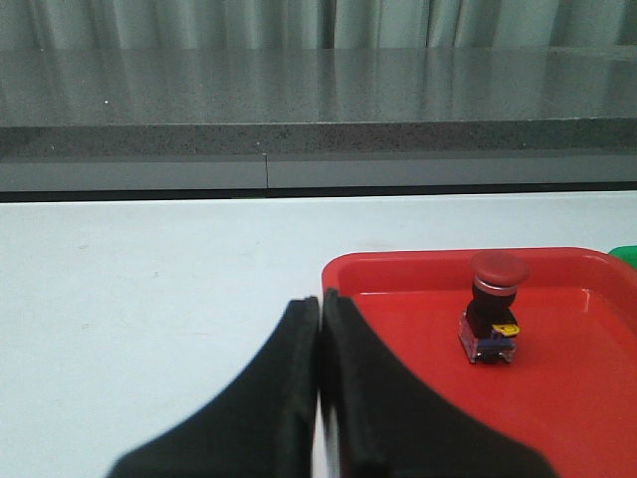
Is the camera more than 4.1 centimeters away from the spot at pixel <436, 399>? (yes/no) Yes
